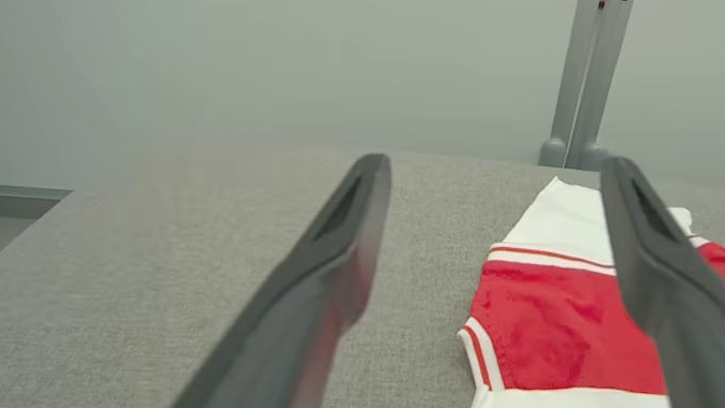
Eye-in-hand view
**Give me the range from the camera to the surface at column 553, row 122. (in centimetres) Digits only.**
77.3

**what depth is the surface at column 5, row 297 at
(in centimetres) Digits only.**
36.9

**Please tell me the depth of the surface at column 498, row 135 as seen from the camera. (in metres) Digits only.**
0.800

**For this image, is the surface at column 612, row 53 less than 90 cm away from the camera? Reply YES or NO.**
YES.

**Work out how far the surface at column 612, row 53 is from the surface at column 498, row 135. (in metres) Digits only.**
0.213

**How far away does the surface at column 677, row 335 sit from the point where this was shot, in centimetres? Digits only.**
6.4

